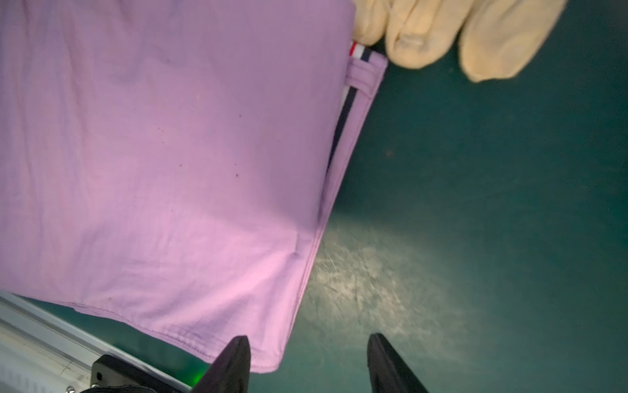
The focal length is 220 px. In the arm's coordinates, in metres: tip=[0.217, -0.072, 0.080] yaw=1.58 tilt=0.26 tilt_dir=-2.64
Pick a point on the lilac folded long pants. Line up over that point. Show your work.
Lilac folded long pants: pixel (153, 153)
Where the gripper would land: (323, 251)
Gap right in the image ~ -0.115 m
Gap up in the image ~ 0.067 m
Image right, in the arm's axes = (cos(yaw), sin(yaw)) = (cos(1.58), sin(1.58)) = (-0.009, 1.000)
Image up, in the arm's axes = (-sin(yaw), cos(yaw)) = (-1.000, -0.009)
Move = gap right * image right + gap up * image up = -0.115 * (-0.009, 1.000) + 0.067 * (-1.000, -0.009) = (-0.066, -0.116) m
New position = tip + move = (0.217, -0.072) + (-0.066, -0.116) = (0.151, -0.188) m
Length of the move = sqrt((-0.066)**2 + (-0.116)**2) = 0.133 m
Lined up before the move (within 0.02 m)? 0.133 >= 0.02, so no
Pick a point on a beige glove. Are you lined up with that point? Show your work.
Beige glove: pixel (424, 30)
Where the gripper would land: (323, 251)
Gap right in the image ~ 0.054 m
Gap up in the image ~ 0.127 m
Image right, in the arm's axes = (cos(yaw), sin(yaw)) = (cos(1.58), sin(1.58)) = (-0.009, 1.000)
Image up, in the arm's axes = (-sin(yaw), cos(yaw)) = (-1.000, -0.009)
Move = gap right * image right + gap up * image up = 0.054 * (-0.009, 1.000) + 0.127 * (-1.000, -0.009) = (-0.127, 0.053) m
New position = tip + move = (0.217, -0.072) + (-0.127, 0.053) = (0.090, -0.019) m
Length of the move = sqrt((-0.127)**2 + 0.053**2) = 0.138 m
Lined up (within 0.02 m)? 0.138 >= 0.02, so no
